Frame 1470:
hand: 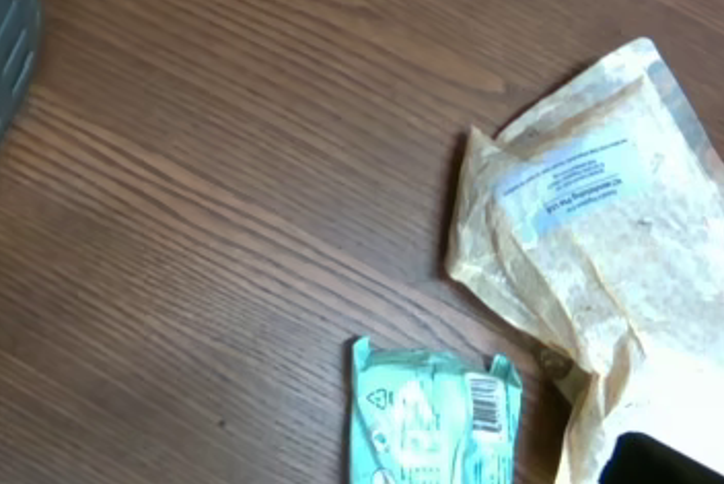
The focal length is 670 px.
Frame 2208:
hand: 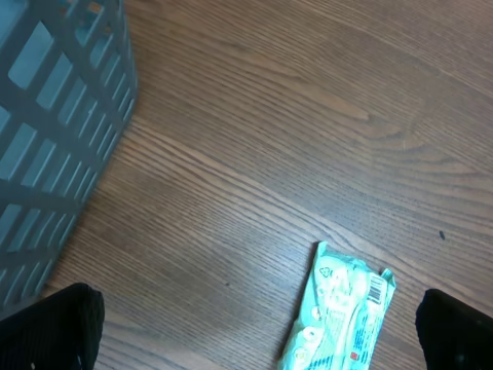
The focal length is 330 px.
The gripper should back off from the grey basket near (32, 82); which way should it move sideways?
right

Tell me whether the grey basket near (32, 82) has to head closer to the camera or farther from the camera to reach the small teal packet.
farther

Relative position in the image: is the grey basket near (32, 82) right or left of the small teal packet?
left

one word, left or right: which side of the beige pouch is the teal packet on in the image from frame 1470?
left

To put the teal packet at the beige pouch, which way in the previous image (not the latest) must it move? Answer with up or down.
up

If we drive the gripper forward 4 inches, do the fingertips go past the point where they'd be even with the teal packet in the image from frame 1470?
no

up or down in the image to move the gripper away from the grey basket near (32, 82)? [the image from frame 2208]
down

